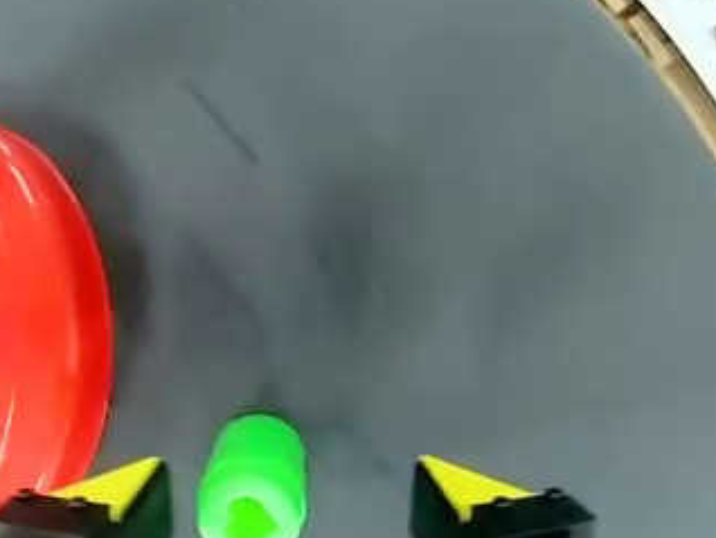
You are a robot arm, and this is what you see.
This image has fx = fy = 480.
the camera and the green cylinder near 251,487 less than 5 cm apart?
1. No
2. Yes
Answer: 1
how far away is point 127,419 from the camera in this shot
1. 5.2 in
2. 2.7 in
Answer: 1
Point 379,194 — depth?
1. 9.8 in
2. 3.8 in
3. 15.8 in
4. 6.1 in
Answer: 4
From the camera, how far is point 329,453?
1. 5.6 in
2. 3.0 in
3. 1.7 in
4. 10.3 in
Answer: 1
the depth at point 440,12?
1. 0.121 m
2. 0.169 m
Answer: 2
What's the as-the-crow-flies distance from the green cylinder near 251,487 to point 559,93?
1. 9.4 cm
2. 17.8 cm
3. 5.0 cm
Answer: 2
